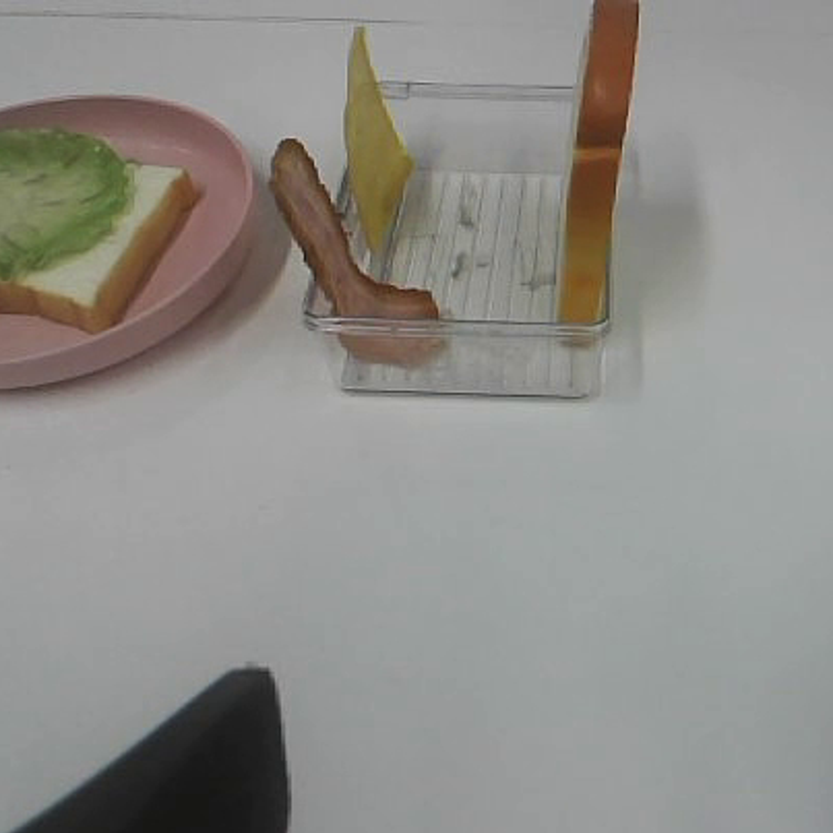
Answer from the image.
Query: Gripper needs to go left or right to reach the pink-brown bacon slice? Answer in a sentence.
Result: I'd say left.
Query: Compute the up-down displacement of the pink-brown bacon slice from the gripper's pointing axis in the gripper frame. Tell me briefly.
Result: Approximately 0.7 inches up.
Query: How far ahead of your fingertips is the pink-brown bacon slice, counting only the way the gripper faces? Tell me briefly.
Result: About 13.8 inches along the axis.
